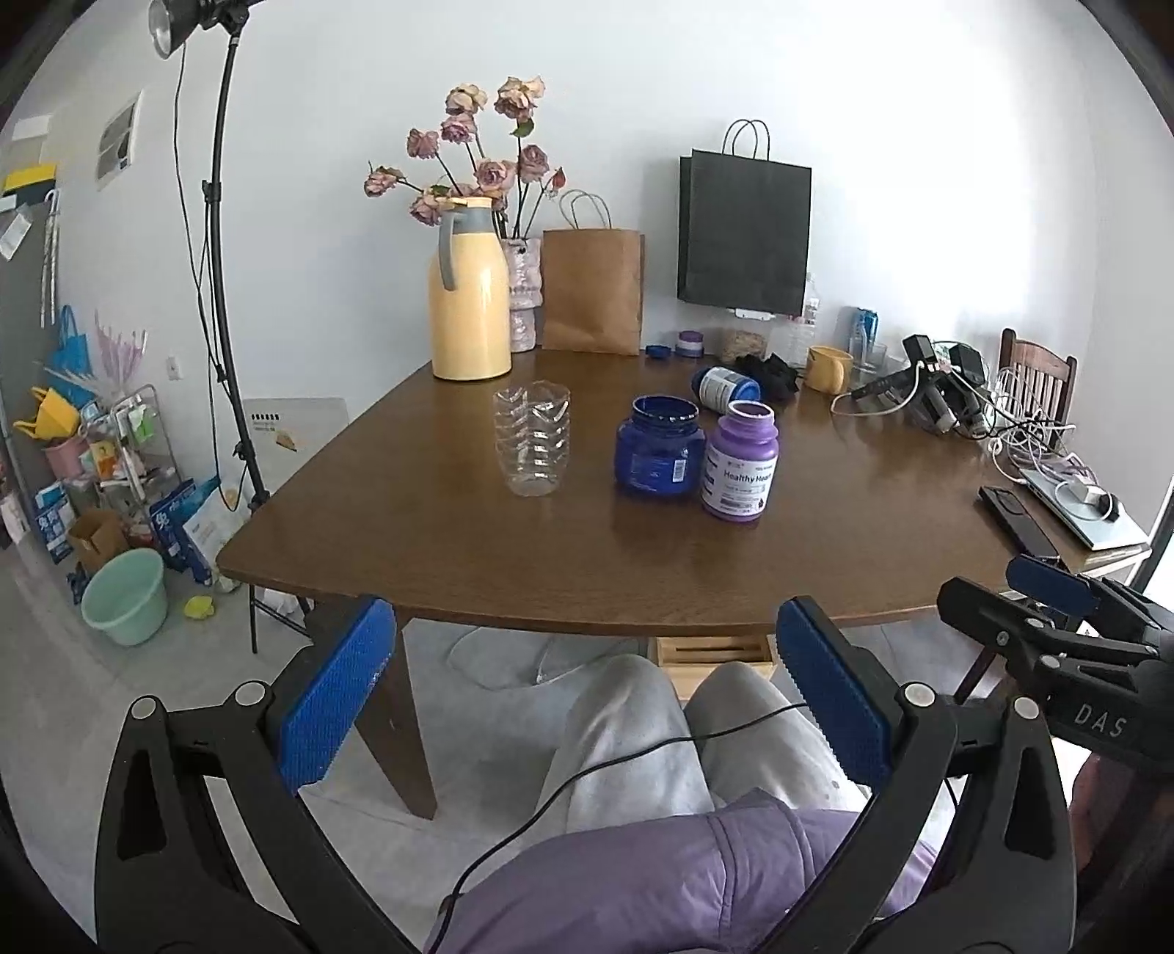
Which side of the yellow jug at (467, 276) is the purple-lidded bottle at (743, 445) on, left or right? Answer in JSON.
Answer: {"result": "right"}
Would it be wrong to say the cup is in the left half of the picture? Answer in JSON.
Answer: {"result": "yes"}
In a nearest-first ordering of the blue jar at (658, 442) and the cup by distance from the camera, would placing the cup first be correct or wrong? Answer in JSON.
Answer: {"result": "wrong"}
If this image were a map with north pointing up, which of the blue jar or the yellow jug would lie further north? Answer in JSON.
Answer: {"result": "the yellow jug"}
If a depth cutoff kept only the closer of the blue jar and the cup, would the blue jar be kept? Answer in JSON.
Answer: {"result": "yes"}
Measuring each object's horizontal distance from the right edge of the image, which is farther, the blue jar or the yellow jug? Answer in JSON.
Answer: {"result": "the yellow jug"}
